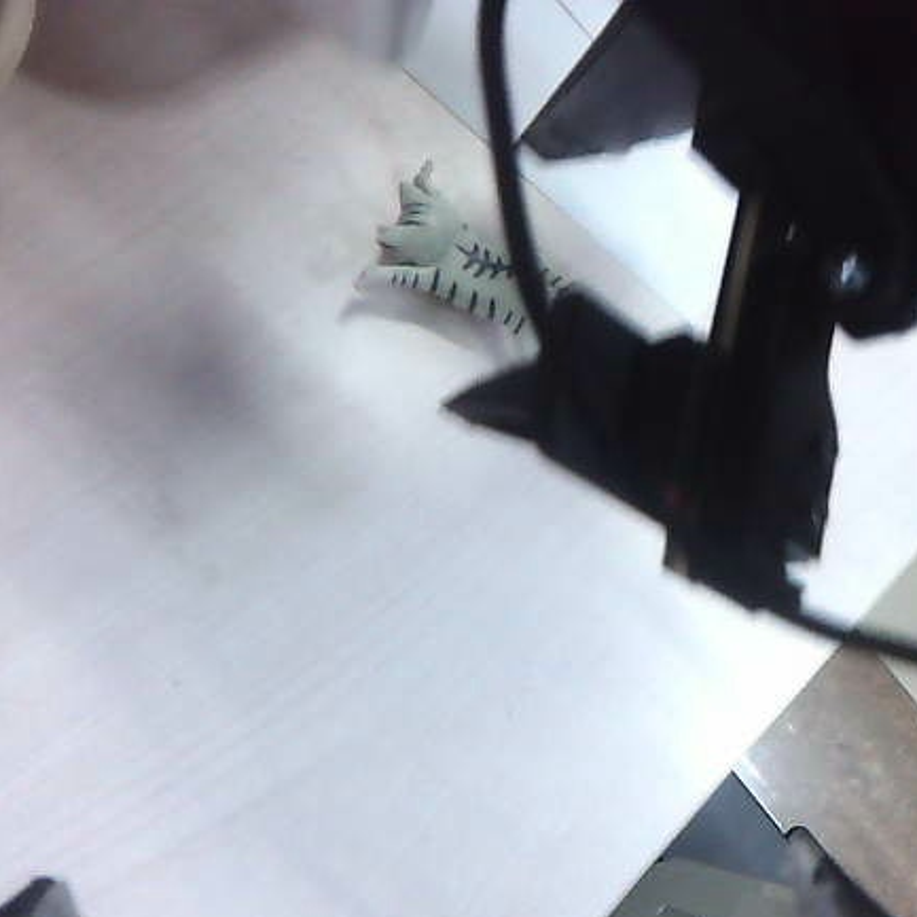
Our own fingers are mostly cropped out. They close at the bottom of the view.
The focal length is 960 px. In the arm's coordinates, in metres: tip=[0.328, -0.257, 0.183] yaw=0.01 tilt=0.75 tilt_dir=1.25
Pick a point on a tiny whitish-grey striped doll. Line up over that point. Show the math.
Tiny whitish-grey striped doll: pixel (435, 255)
Spot straight below the gripper: (300, 771)
Offset right in the picture ~ 0.025 m
Offset up in the picture ~ 0.137 m
Picture right, in the arm's axes = (cos(yaw), sin(yaw)) = (cos(0.01), sin(0.01)) = (1.000, 0.010)
Picture up, in the arm's axes = (-sin(yaw), cos(yaw)) = (-0.010, 1.000)
Move = offset right * picture right + offset up * picture up = 0.025 * (1.000, 0.010) + 0.137 * (-0.010, 1.000) = (0.024, 0.137) m
Target = tip + move = (0.328, -0.257) + (0.024, 0.137) = (0.352, -0.120) m
Length of the move = sqrt(0.024**2 + 0.137**2) = 0.139 m
Lined up already (within 0.02 m)? 0.139 >= 0.02, so no
